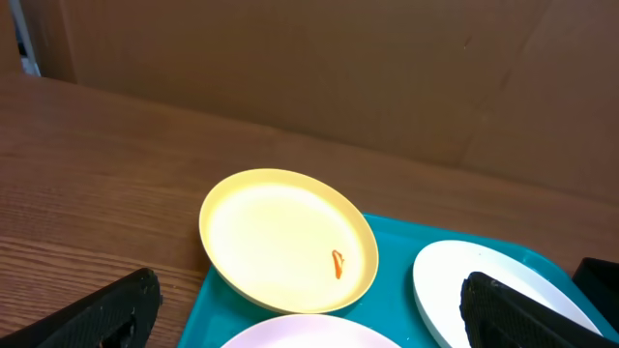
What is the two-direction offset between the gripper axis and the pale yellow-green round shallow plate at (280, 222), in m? Aligning the claw with the pale yellow-green round shallow plate at (280, 222) in the end effector's frame takes 0.033 m to the left and 0.130 m down.
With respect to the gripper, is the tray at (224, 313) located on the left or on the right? Left, judging by the image.
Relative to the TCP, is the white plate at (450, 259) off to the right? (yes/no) Yes
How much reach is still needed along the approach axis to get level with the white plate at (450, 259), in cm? Looks like 21.3 cm.
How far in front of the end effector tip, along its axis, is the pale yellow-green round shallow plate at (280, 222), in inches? The pale yellow-green round shallow plate at (280, 222): 8.7 in.
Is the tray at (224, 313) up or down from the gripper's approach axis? In the tool frame, the vertical direction toward the tray at (224, 313) is down.
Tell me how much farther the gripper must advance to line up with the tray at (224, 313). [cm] 11.0 cm forward.
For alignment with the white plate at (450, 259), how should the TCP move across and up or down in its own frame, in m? The alignment correction needed for the white plate at (450, 259) in the gripper's frame is 0.162 m to the right and 0.176 m down.
